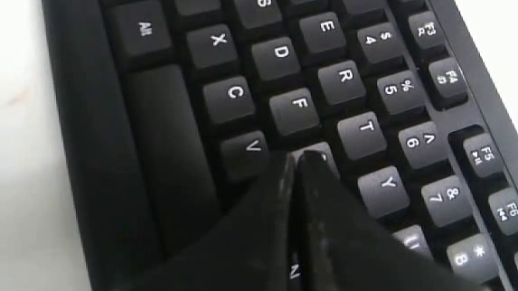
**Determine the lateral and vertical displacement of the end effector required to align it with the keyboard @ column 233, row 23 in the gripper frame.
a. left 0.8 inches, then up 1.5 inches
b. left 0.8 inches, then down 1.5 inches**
a.

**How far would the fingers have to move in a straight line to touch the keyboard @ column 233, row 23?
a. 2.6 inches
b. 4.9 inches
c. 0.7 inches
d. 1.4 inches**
a.

